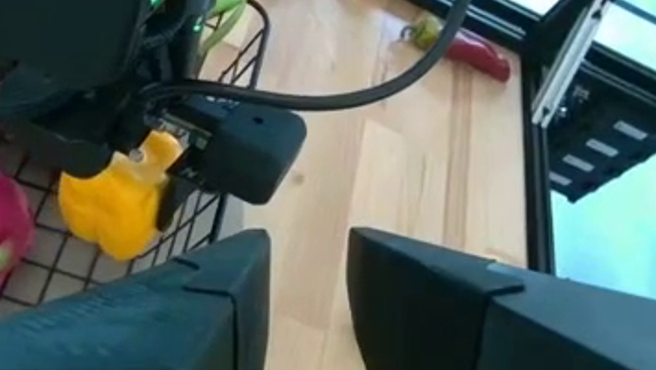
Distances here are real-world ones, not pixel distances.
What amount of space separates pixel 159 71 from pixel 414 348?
0.210 meters

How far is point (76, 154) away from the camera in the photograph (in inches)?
10.21

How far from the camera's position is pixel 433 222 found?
1.910 feet

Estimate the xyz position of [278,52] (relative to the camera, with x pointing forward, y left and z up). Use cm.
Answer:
(60.6, 5.2, 13.5)

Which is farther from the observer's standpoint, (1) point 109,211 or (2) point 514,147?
(2) point 514,147

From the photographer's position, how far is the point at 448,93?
70.2cm

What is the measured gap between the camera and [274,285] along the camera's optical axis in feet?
1.525

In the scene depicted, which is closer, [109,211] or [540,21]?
[109,211]

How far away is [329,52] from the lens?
64.1 centimetres

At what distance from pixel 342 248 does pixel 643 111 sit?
532 millimetres

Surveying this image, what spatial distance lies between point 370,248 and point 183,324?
0.049 m

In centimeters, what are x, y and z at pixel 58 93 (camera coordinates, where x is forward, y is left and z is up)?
(23.9, 11.3, 3.8)

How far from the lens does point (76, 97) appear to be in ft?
0.801

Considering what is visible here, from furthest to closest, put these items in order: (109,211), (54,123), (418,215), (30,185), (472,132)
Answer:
(472,132), (418,215), (30,185), (109,211), (54,123)

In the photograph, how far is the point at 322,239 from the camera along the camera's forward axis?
51.2 centimetres

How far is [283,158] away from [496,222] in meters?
0.381

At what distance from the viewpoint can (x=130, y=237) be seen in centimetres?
33.9

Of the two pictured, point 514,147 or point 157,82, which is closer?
point 157,82

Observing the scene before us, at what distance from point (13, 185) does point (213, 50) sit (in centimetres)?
27.5

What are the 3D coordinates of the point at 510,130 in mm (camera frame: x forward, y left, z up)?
(714, -207, 63)

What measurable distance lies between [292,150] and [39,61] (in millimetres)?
129

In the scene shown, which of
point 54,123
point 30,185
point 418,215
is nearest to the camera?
point 54,123

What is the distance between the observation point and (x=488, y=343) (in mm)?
64
